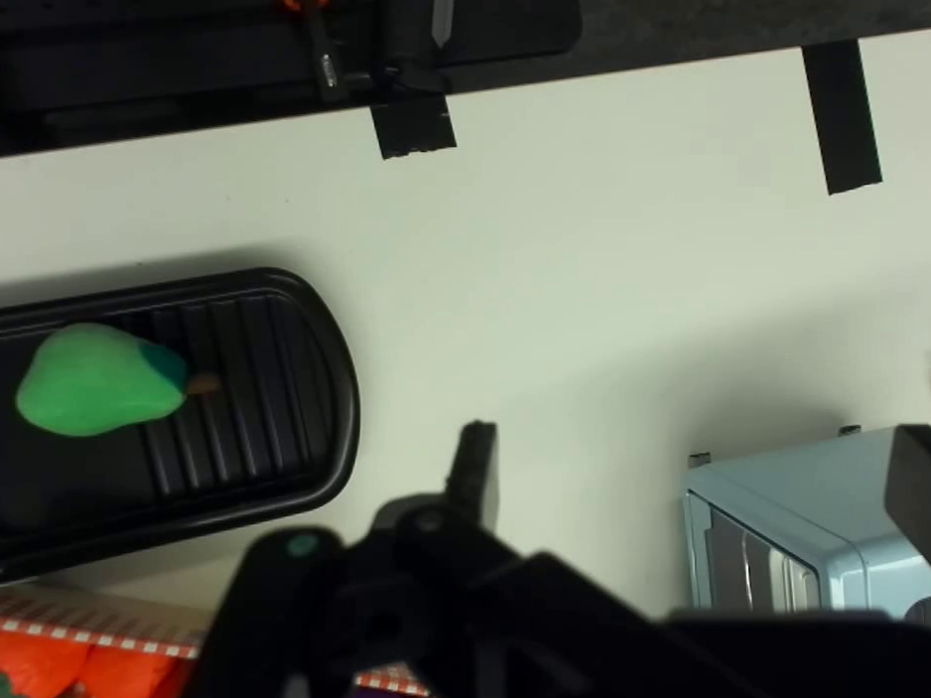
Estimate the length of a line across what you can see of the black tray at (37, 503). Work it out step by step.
True size ≈ 15.1 cm
Edge pixels: (107, 293), (146, 546)
Apparent size = sqrt((146 - 107)^2 + (546 - 293)^2) = 256 px
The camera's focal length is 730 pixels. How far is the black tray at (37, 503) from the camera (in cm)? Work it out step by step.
Distance = focal length * true size / apparent size = 730 * 15.1 / 256 = 43.1 cm
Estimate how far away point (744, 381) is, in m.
0.558
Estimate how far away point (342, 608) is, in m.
0.107
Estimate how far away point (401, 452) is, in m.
0.495
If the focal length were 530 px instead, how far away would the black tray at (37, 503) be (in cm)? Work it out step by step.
Distance = focal length * true size / apparent size = 530 * 15.1 / 256 = 31.3 cm
